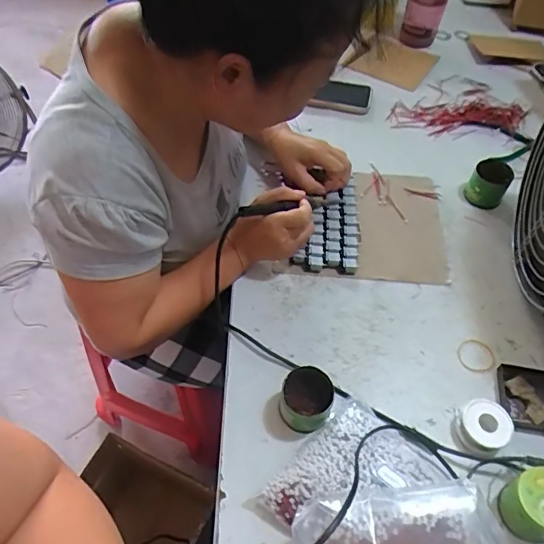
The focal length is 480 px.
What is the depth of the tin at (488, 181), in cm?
74.4
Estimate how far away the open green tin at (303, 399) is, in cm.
52.9
